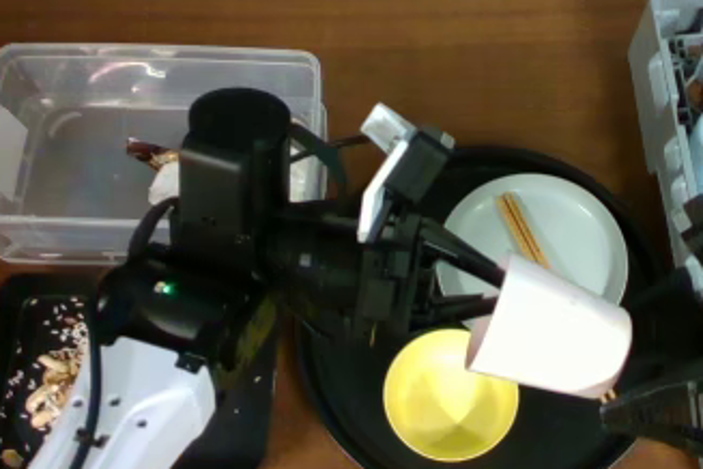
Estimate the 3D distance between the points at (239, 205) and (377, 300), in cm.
11.9
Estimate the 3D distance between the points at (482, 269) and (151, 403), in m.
0.211
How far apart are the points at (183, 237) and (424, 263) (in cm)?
14.0
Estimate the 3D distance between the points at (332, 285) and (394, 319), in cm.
4.4
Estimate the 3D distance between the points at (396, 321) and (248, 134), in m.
0.146
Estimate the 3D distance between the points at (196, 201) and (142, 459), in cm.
14.3
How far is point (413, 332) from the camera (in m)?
0.602
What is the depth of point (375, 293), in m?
0.625
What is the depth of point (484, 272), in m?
0.603
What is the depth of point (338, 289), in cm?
59.1
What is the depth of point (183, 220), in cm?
55.5
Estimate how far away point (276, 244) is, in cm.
58.7
